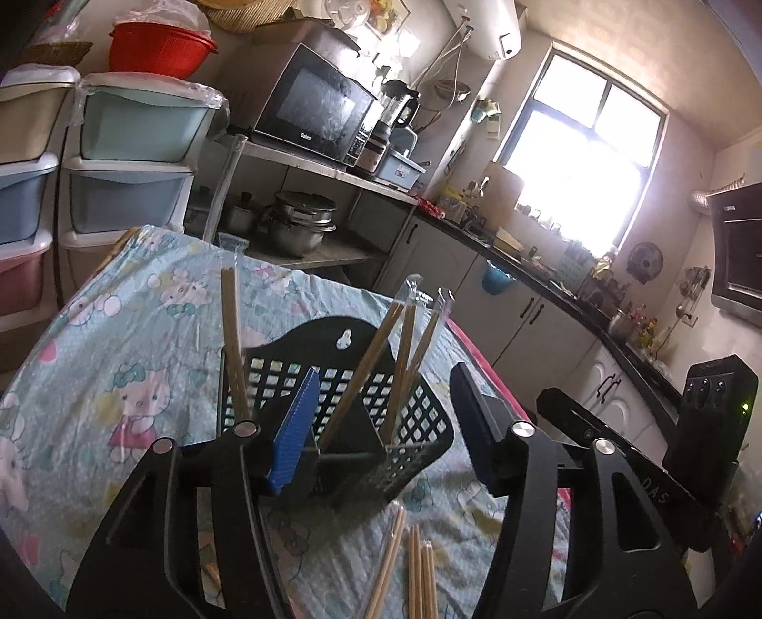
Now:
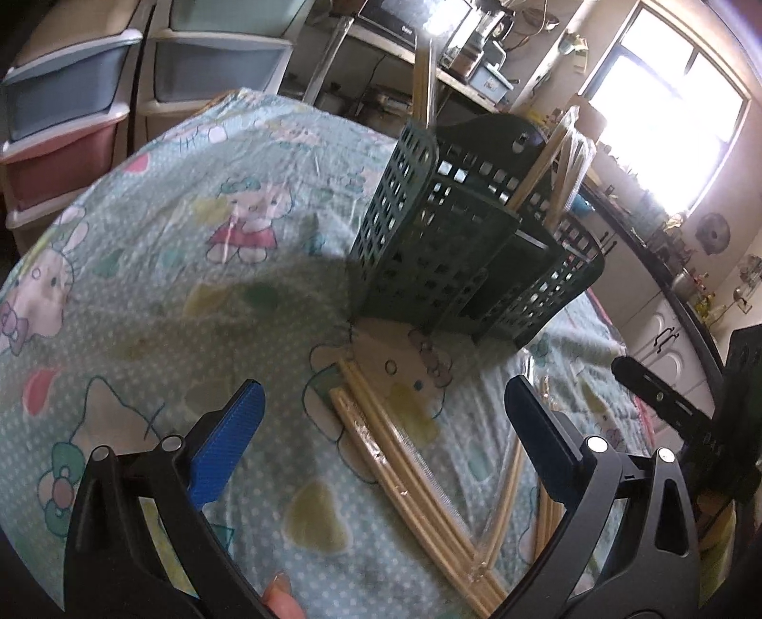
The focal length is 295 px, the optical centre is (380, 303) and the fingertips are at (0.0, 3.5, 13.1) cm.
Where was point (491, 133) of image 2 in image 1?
[315, 336]
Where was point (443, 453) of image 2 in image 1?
[299, 604]
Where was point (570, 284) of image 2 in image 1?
[418, 459]
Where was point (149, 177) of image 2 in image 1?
[60, 366]
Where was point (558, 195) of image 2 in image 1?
[402, 372]
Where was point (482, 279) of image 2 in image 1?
[312, 481]
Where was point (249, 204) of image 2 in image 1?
[136, 399]
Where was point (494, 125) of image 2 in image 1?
[318, 328]
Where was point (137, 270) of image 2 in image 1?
[66, 467]
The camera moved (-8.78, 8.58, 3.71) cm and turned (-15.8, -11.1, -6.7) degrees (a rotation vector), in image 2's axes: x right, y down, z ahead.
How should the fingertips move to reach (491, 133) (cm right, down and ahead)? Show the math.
Match in image 1: (315, 336)
Lens distortion: too large to triangulate
Estimated depth ≈ 17.1 cm
Right of the camera ≈ 7.8 cm
Down from the camera ≈ -12.0 cm
From the fingertips = (right, down, depth) - fingertips = (7.8, -12.0, 17.1) - (0.0, 3.5, 13.1) = (7.8, -15.5, 4.0) cm
Between the fingers? no
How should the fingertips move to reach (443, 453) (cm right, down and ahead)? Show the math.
Match in image 1: (299, 604)
Lens distortion: too large to triangulate
Estimated depth ≈ 15.1 cm
Right of the camera ≈ 3.6 cm
Down from the camera ≈ 8.6 cm
From the fingertips = (right, down, depth) - fingertips = (3.6, 8.6, 15.1) - (0.0, 3.5, 13.1) = (3.6, 5.1, 2.0) cm
Between the fingers? no
